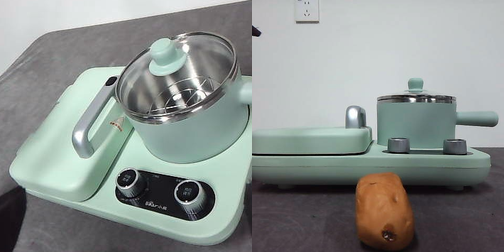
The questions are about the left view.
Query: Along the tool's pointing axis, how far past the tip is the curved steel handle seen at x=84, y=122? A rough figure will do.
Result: Around 31 cm
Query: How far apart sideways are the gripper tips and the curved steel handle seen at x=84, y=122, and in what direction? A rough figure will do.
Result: Left 7 cm
